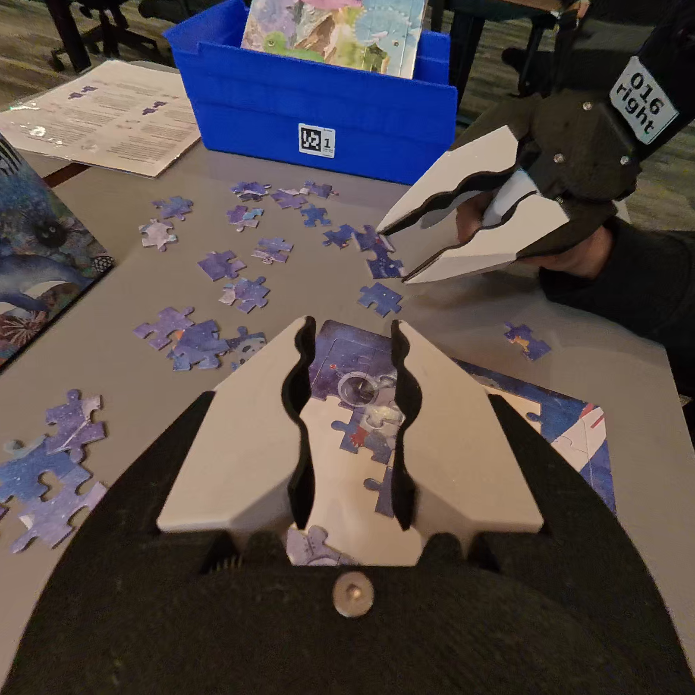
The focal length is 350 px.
Report the depth value at pixel (61, 324). About 25.1cm.
Could you check if pixel (130, 344) is closer to the camera than 50cm? Write 1 for yes and 0 for no. 1
please estimate depth for pixel (273, 203) About 36.7cm.
If I'm looking through this camera, how far away is pixel (337, 445)? About 21.3cm.
